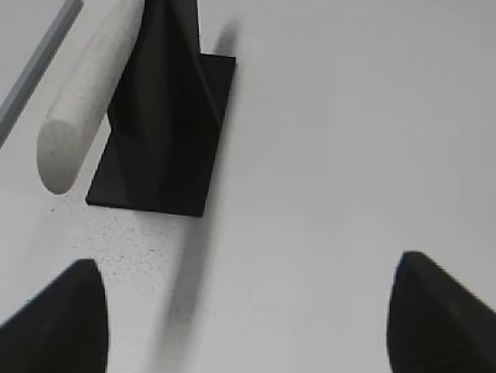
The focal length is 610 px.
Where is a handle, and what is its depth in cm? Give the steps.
Position in the image: (73, 122)
Edge pixels: (69, 74), (112, 94)
Apparent span = sqrt((112 - 69)**2 + (94 - 74)**2) = 47 px
True span ~ 2.0 cm
Distance from the camera = focal length * true span / apparent span = 610 * 2.0 / 47 = 26.0 cm
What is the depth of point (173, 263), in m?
0.379
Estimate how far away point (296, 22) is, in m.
0.533
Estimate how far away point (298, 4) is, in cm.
54.9
